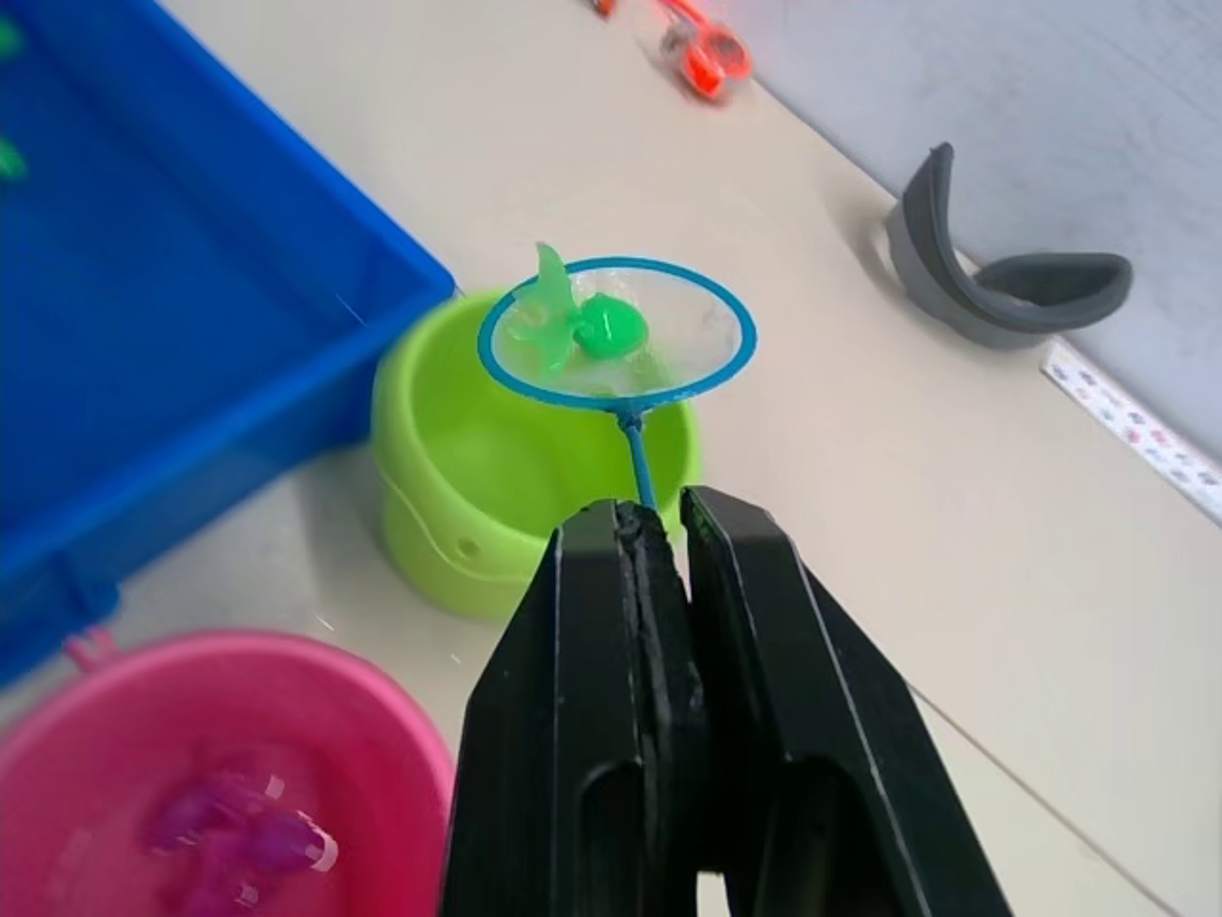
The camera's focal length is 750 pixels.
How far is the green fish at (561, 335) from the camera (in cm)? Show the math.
Real size ≈ 2.4 cm
Endpoints: (540, 366), (589, 298)
Apparent size = √((589 − 540)² + (366 − 298)²) = 84 px
Depth = focal length × real size / apparent size = 750 × 2.4 / 84 = 21.4 cm
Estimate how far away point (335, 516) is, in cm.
28.5
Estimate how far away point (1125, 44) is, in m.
0.493
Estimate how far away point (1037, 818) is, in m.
0.366
